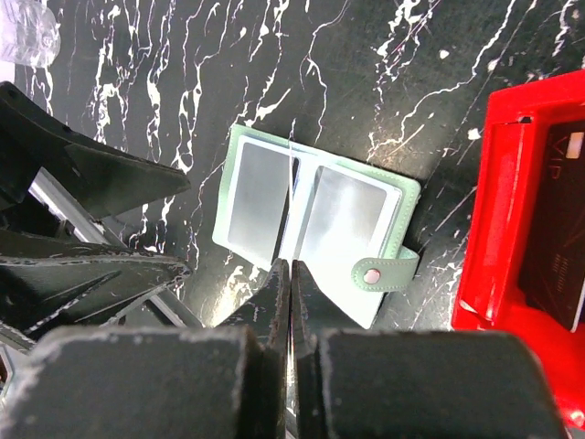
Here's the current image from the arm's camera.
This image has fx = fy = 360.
**If I'm looking through this camera, how far away is the black card at 553,238? Round it. Tell me briefly.**
About 0.16 m from the camera.

**Camera-to-point 310,165 range? Round it. Tell me briefly.**
Depth: 0.25 m.

**How far off is point 111,142 from whoever took this picture? Round it. Tell me briefly.**
Its depth is about 0.40 m.

**Which is the more distant of point 18,57 and point 417,229? Tell me briefly.**
Point 18,57, by depth.

**How far from the camera would you say point 355,142 is? Round it. Tell me briefly.**
Its depth is about 0.24 m.

**Looking at this photo, what's the depth of point 225,21? Round it. Tell me briefly.**
Point 225,21 sits about 0.28 m away.

